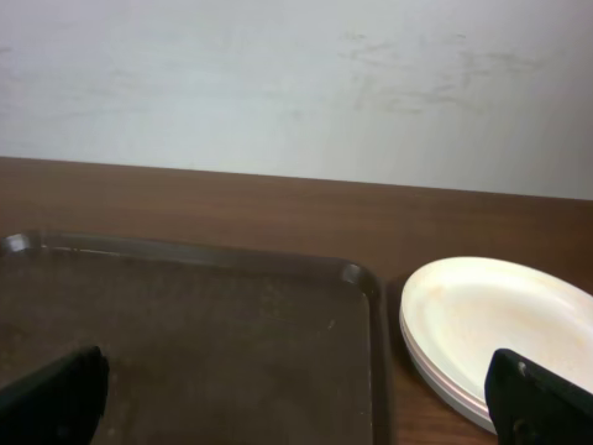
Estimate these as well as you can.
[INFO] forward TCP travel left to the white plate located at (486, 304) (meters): 0.23
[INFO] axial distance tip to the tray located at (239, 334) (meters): 0.20
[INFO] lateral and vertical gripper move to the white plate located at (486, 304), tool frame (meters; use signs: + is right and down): [0.17, 0.15]
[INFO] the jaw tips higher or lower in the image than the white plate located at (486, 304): lower
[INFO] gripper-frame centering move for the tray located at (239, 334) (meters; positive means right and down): [-0.05, 0.16]
